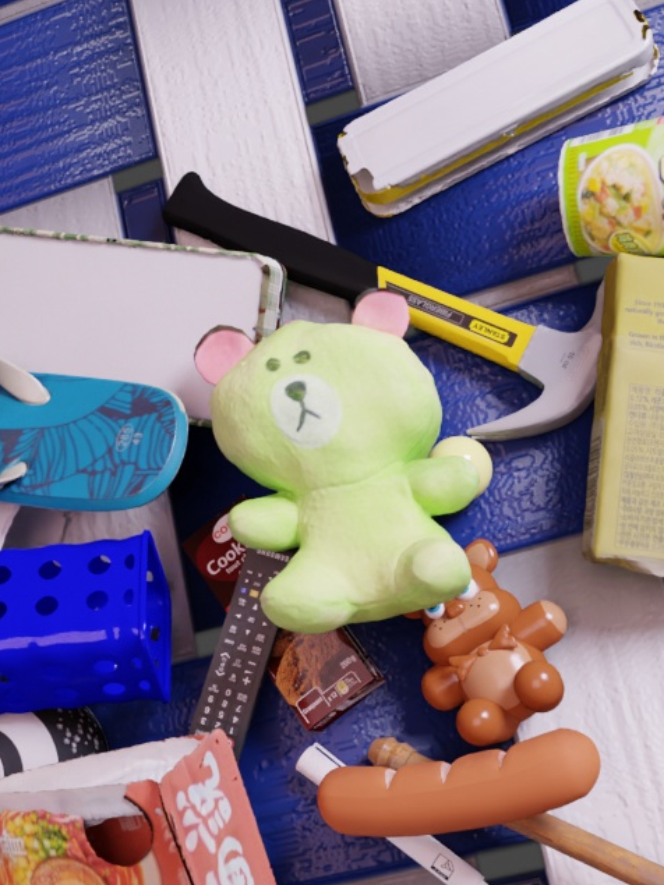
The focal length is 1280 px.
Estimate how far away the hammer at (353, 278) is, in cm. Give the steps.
Edge pixels: (164, 217), (600, 345)
True size parallel to the image plane ≈ 29.1 cm
Size in pixels = sqrt((600 - 164)^2 + (345 - 217)^2) = 454 px
Depth = focal length * true size / size in pixels = 1280 * 29.1 / 454 = 82.0 cm
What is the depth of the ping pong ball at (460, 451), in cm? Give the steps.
Edge pixels: (438, 442), (491, 480)
True size parallel to the image plane ≈ 3.9 cm
Size in pixels = sqrt((491 - 438)^2 + (480 - 442)^2) = 65 px
Depth = focal length * true size / size in pixels = 1280 * 3.9 / 65 = 76.8 cm
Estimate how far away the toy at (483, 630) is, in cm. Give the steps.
Edge pixels: (481, 538), (481, 747)
True size parallel to the image plane ≈ 12.0 cm
Size in pixels = 747 - 538 = 209 px
Depth = focal length * true size / size in pixels = 1280 * 12.0 / 209 = 73.5 cm
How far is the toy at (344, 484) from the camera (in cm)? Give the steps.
Edge pixels: (311, 321), (379, 621)
True size parallel to the image plane ≈ 17.7 cm
Size in pixels = sqrt((379 - 311)^2 + (621 - 321)^2) = 308 px
Depth = focal length * true size / size in pixels = 1280 * 17.7 / 308 = 73.6 cm
